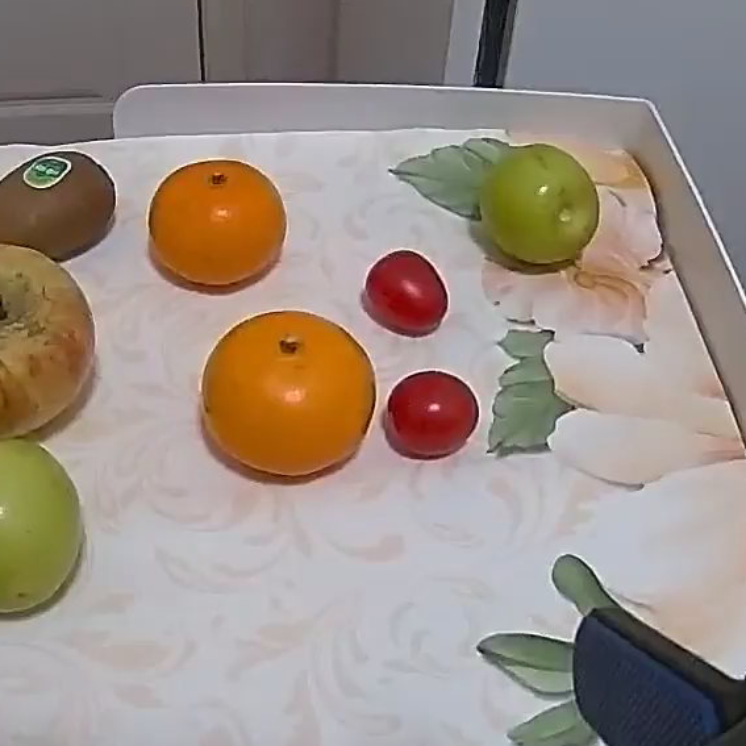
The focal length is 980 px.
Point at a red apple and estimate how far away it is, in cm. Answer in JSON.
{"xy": [404, 290], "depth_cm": 39.0}
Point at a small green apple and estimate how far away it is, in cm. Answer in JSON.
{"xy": [1, 528], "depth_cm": 29.3}
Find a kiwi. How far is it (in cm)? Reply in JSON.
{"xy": [53, 207], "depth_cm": 40.9}
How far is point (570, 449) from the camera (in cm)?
36.1
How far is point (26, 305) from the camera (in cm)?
33.7
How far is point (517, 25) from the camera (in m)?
0.504
